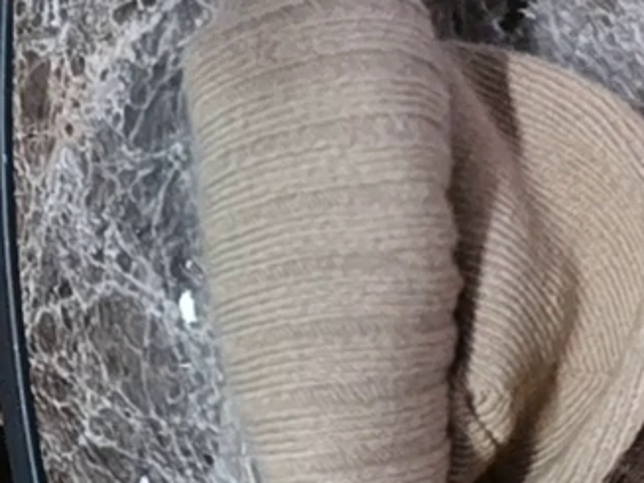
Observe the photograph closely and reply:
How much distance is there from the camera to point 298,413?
65 millimetres

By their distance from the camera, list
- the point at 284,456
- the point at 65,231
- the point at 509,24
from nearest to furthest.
1. the point at 284,456
2. the point at 509,24
3. the point at 65,231

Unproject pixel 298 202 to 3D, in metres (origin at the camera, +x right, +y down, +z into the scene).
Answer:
(-0.002, -0.004, 0.067)

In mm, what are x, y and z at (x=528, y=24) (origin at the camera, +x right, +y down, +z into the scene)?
(28, -30, 87)

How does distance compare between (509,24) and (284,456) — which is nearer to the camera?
(284,456)

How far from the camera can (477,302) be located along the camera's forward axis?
0.071 meters

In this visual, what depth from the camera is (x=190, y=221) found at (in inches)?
4.28

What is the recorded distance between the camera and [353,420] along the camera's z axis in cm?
6.3

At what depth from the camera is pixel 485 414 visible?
0.070 m

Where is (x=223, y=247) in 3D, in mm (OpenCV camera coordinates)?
(-11, 1, 72)

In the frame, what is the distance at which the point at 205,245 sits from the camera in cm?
7.5

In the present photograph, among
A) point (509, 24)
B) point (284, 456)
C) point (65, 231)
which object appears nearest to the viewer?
point (284, 456)

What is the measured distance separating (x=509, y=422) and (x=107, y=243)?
0.077 metres

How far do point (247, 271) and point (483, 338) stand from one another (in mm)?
26

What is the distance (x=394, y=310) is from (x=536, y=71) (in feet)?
0.116

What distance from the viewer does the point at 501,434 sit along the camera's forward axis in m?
0.070

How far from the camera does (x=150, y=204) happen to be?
4.41 inches

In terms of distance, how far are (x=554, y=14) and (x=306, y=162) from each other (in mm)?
44

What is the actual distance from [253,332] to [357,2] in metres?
0.035

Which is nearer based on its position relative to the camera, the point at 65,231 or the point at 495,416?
the point at 495,416

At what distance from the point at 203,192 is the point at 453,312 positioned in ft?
0.100

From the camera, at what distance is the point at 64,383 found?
12.2 cm
